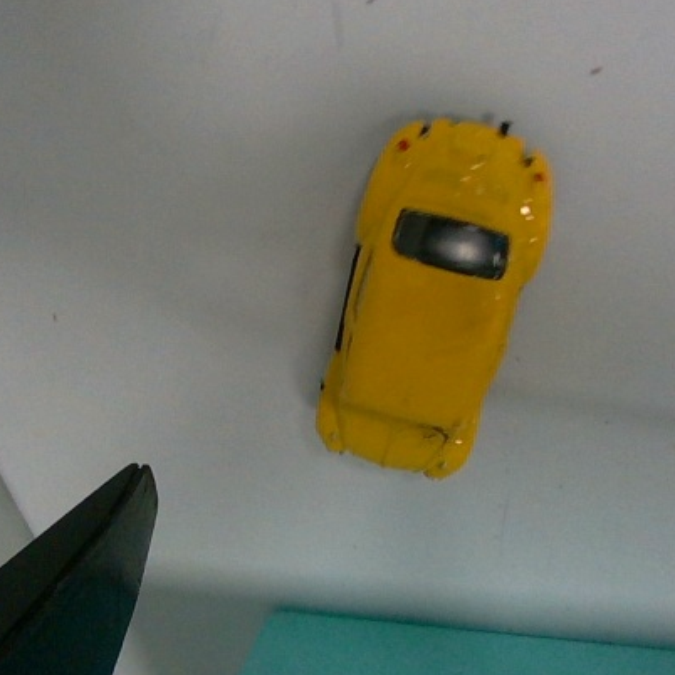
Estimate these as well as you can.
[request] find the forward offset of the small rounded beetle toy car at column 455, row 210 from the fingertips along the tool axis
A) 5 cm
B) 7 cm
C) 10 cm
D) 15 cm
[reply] B
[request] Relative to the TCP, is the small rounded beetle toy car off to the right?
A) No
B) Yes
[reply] B
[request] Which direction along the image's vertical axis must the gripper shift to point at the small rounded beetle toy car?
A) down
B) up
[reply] B
